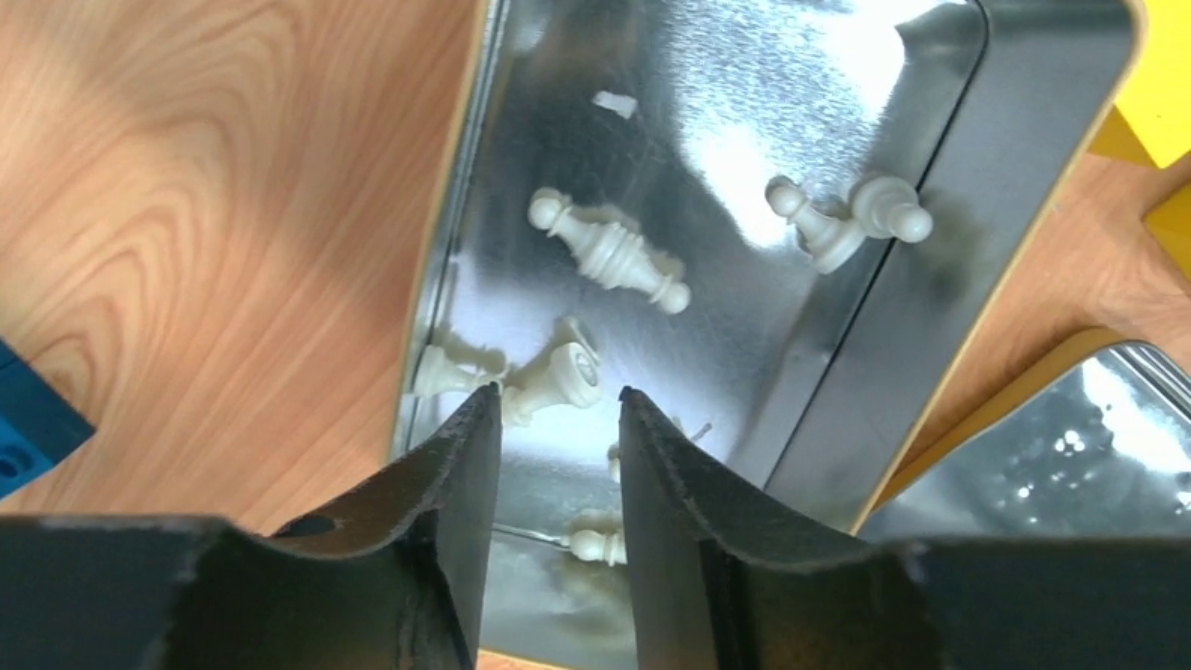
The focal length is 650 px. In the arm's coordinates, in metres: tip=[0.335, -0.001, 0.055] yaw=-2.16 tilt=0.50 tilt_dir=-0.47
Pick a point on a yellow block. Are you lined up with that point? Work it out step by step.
Yellow block: at (1145, 134)
Where the gripper would land: (570, 327)
Offset right in the picture ≈ 0.126 m
Offset up in the picture ≈ 0.059 m
Picture right, in the arm's axes = (cos(yaw), sin(yaw)) = (cos(-2.16), sin(-2.16)) = (-0.556, -0.831)
Picture up, in the arm's axes = (-sin(yaw), cos(yaw)) = (0.831, -0.556)
Move = offset right × picture right + offset up × picture up = 0.126 × (-0.556, -0.831) + 0.059 × (0.831, -0.556) = (-0.021, -0.138) m
Goal = tip + move = (0.335, -0.001) + (-0.021, -0.138) = (0.314, -0.139) m
Length of the move = √((-0.021)² + (-0.138)²) = 0.140 m
Lined up (within 0.02 m)? 0.140 ≥ 0.02, so no
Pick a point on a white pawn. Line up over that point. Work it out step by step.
White pawn: at (609, 250)
Where the gripper would land: (570, 327)
Offset right in the picture ≈ 0.011 m
Offset up in the picture ≈ 0.025 m
Picture right, in the arm's axes = (cos(yaw), sin(yaw)) = (cos(-2.16), sin(-2.16)) = (-0.556, -0.831)
Picture up, in the arm's axes = (-sin(yaw), cos(yaw)) = (0.831, -0.556)
Move = offset right × picture right + offset up × picture up = 0.011 × (-0.556, -0.831) + 0.025 × (0.831, -0.556) = (0.015, -0.023) m
Goal = tip + move = (0.335, -0.001) + (0.015, -0.023) = (0.350, -0.024) m
Length of the move = √(0.015² + (-0.023)²) = 0.027 m
Lined up before the move (within 0.02 m)? 0.027 ≥ 0.02, so no
